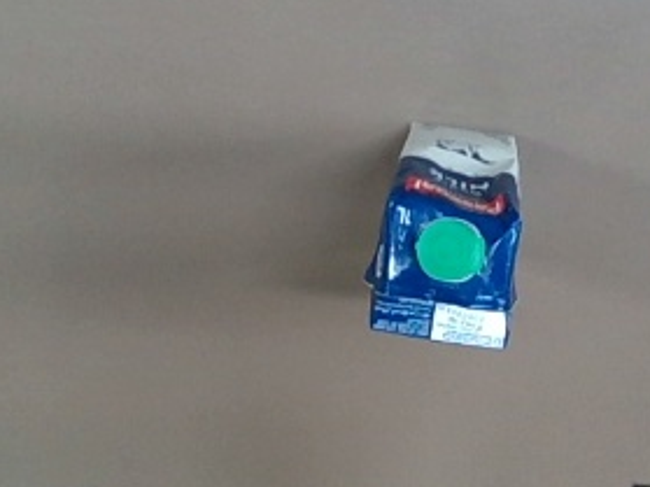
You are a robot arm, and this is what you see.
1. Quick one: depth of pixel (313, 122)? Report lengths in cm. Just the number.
64.5
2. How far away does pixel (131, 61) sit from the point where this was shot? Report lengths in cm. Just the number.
65.1
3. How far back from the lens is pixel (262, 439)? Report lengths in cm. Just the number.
71.7
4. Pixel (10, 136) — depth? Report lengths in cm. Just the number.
67.9
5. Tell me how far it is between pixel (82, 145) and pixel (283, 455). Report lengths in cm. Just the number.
27.9
